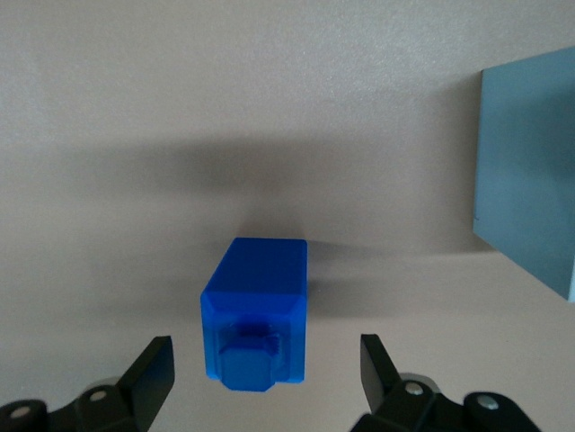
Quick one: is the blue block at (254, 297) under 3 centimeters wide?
No.

